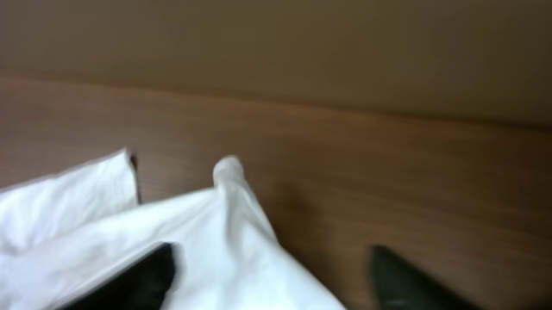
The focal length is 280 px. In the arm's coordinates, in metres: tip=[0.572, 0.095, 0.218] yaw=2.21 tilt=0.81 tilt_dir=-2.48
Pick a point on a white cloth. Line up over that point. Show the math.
White cloth: pixel (240, 274)
Where the gripper would land: (280, 262)
Error right in the picture: about -0.043 m
Error up in the picture: about -0.013 m
Picture right, in the arm's axes = (cos(yaw), sin(yaw)) = (cos(2.21), sin(2.21)) = (-0.597, 0.803)
Picture up, in the arm's axes = (-sin(yaw), cos(yaw)) = (-0.803, -0.597)
Move = error right * picture right + error up * picture up = -0.043 * (-0.597, 0.803) + (-0.013) * (-0.803, -0.597) = (0.036, -0.027) m
Goal = tip + move = (0.572, 0.095) + (0.036, -0.027) = (0.608, 0.068) m
Length of the move = sqrt(0.036^2 + (-0.027)^2) = 0.045 m
Lined up before the move (within 0.02 m)? 0.045 >= 0.02, so no
